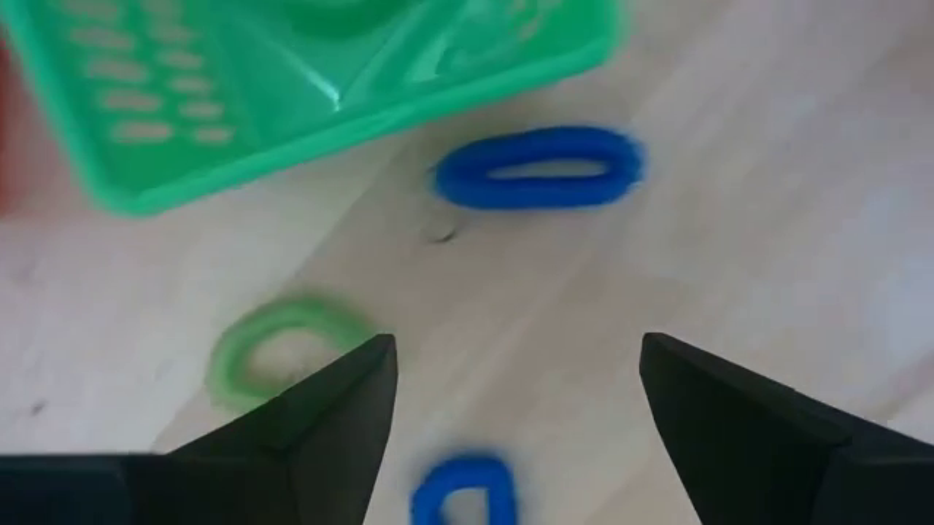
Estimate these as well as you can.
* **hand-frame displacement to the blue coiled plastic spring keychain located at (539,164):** Right: 0.4in, up: 1.4in, forward: 2.1in
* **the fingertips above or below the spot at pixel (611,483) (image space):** Above
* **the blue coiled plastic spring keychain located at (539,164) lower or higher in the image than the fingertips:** Higher
